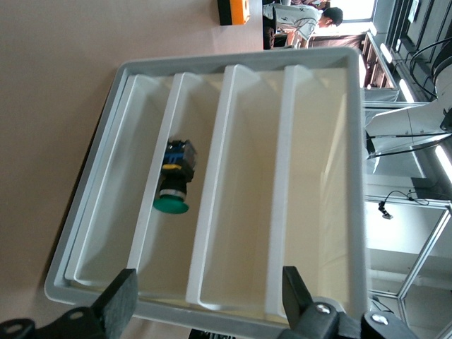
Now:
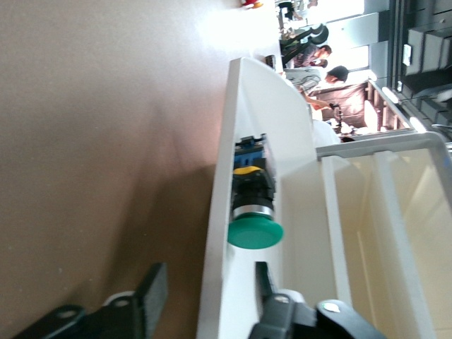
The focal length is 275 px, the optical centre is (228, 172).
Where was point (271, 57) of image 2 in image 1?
out of view
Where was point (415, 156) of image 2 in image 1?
[333, 78]
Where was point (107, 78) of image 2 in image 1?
out of view
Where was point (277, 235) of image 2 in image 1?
moved
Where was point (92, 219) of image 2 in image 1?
out of view
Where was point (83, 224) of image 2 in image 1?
out of view
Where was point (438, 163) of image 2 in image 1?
[351, 86]
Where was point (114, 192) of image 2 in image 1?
out of view
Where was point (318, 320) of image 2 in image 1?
on the gripper
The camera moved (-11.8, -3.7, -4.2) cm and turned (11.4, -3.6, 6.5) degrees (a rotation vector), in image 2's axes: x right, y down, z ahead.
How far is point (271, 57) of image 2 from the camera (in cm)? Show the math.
In image 1: out of view, so can't triangulate
Estimated depth ≈ 91.7 cm
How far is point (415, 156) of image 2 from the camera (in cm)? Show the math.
In image 1: (333, 78)
Lens distortion: small
Without the rotation = (333, 78) rotated by (-11.4, 3.6, -6.5) degrees = (339, 123)
Disparity in x = 339 − 415 = -76 px
Pixels from centre = 339 − 228 = 111 px
Depth = (focal length × move right − pixels from centre × move ahead) / disparity = (275 × (-11.8) − 111 × (-4.2)) / (-76) = (-3245 − (-466.2)) / (-76) = -2778.8 / (-76) = 36.6 cm
